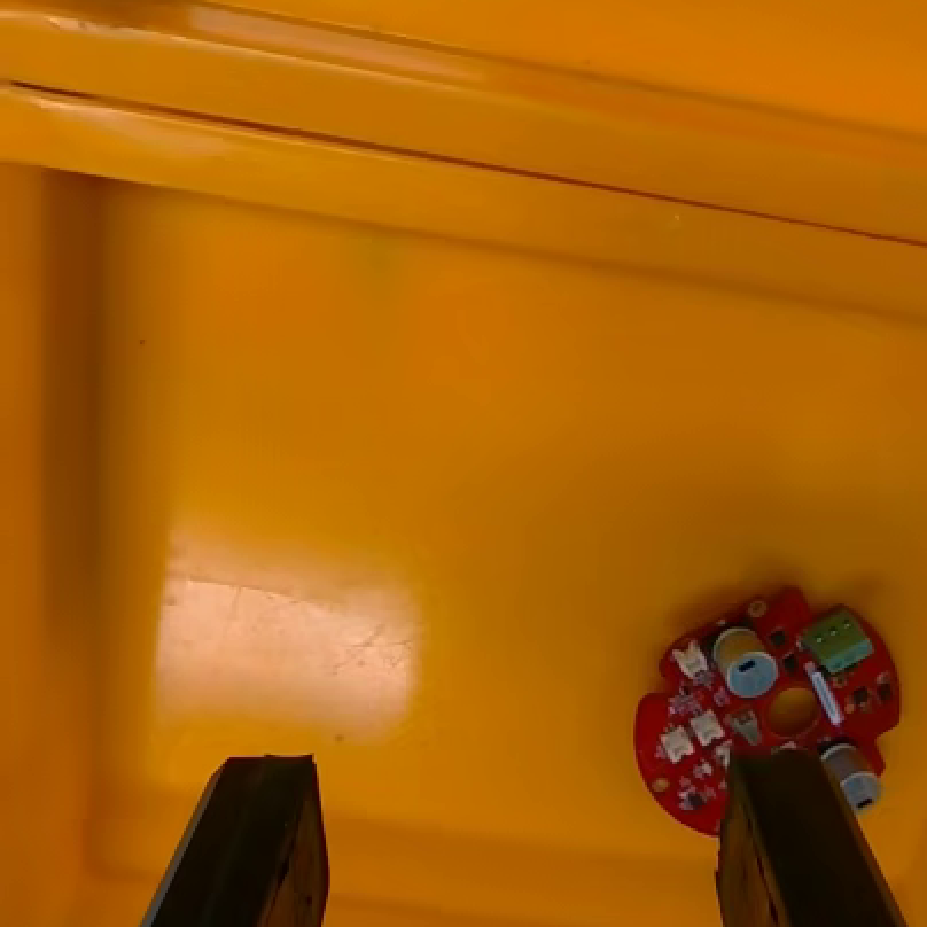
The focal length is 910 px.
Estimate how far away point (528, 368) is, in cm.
26.7
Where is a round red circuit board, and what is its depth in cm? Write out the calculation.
Location: (781, 671)
Endpoints: (636, 752), (890, 659)
Size in the image = √((890 − 636)² + (752 − 659)²) = 270 px
Actual size ≈ 9.0 cm
Depth = focal length × actual size ÷ size in the image = 910 × 9.0 ÷ 270 = 30.3 cm
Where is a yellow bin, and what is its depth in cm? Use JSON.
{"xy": [423, 207], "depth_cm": 18.9}
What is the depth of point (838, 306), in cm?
26.0
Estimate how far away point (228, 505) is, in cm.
28.3
